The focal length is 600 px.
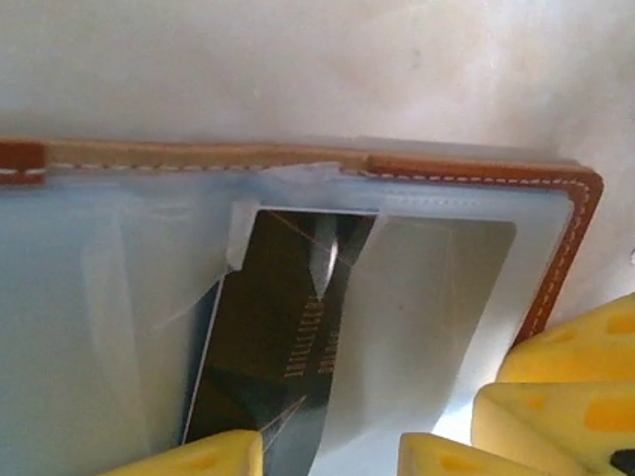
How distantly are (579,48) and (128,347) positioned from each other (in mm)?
87

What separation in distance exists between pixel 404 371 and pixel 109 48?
0.08m

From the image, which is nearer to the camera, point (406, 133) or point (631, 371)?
point (406, 133)

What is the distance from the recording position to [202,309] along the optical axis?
0.08m

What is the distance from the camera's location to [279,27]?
0.07 m

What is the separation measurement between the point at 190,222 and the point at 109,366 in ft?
0.07

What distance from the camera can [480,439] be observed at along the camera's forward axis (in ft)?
0.37

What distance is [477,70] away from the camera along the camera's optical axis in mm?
91

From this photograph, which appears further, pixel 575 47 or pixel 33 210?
pixel 575 47

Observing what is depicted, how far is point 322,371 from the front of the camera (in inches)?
3.90

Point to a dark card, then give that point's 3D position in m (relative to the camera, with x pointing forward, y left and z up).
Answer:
(281, 344), at (0.091, 0.006, -0.016)

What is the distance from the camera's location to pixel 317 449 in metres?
0.11

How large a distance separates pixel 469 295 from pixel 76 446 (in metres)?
0.07

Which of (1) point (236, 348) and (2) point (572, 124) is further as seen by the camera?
(2) point (572, 124)

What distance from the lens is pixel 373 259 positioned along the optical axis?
93mm

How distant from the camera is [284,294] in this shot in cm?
8.7

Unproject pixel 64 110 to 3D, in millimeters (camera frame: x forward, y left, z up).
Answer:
(65, 28, 14)

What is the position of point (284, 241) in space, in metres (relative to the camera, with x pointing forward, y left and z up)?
(0.083, 0.005, -0.001)
